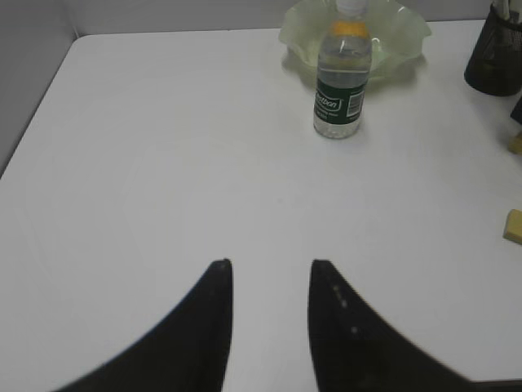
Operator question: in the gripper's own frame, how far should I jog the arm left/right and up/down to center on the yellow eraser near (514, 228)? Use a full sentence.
The sideways and vertical offset from the gripper's axis to the yellow eraser near (514, 228) is 0.244m right and 0.112m down.
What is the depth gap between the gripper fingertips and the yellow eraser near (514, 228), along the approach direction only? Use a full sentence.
The remaining forward travel before the fingers are even with the yellow eraser near (514, 228) is 0.255m.
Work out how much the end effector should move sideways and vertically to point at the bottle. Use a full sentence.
For a straight-on approach to the bottle, shift the end effector 0.084m right and 0.047m up.
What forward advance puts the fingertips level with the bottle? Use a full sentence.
Moving straight along its axis, the tool tip reaches the level of the bottle after 0.341m.
